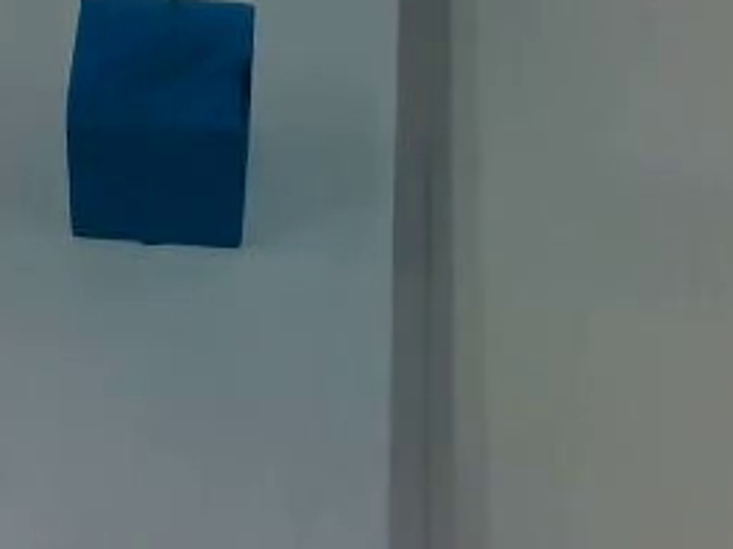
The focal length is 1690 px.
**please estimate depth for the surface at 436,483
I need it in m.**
~0.433 m

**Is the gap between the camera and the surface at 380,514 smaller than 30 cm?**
no

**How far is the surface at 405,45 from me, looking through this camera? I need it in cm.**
~53.5 cm

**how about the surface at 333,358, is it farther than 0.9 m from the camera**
no

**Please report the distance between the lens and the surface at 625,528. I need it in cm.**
~43.3 cm

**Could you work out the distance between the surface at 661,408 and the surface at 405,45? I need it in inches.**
~5.8 in

